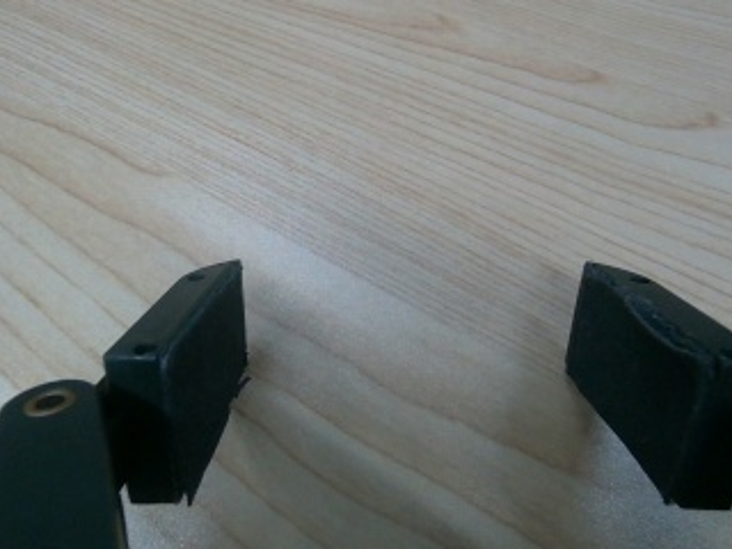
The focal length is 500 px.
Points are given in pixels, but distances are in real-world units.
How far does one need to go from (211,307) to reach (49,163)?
0.089 m

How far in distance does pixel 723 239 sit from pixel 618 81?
56 millimetres

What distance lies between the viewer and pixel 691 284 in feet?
0.374

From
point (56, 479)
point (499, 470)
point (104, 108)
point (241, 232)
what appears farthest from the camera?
point (104, 108)

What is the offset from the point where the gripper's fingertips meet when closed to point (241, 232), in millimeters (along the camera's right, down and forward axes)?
(-38, -17, 9)

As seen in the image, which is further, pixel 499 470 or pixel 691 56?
pixel 691 56

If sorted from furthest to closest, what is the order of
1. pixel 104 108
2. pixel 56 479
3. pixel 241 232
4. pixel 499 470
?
pixel 104 108 > pixel 241 232 > pixel 499 470 > pixel 56 479

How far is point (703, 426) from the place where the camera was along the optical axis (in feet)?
0.200

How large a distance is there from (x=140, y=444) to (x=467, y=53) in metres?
0.139

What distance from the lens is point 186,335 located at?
0.069m

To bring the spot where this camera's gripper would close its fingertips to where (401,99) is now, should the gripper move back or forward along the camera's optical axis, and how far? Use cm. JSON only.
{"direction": "forward", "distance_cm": 3.0}

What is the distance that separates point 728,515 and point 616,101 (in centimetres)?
10.9

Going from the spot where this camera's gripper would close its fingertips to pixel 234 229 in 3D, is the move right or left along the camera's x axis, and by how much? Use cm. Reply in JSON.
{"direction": "left", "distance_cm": 3.9}

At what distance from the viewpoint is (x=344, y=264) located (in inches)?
4.60

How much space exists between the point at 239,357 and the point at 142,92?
93 millimetres

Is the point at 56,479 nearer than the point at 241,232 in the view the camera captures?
Yes

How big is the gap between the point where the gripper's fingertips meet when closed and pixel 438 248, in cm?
1.7

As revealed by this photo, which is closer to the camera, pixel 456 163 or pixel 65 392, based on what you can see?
pixel 65 392

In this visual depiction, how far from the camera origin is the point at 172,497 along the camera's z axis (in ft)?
0.221

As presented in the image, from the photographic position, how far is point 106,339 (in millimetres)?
108

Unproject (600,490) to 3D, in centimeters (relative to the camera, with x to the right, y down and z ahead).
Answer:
(4.4, 4.1, 9.3)

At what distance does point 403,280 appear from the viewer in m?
0.115

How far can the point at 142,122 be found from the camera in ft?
0.456

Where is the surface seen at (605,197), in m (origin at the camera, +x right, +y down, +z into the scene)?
(0.060, -0.019, 0.126)

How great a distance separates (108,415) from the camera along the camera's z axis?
65 millimetres

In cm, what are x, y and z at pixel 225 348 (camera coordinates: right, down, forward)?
(-2.3, 1.2, 8.3)
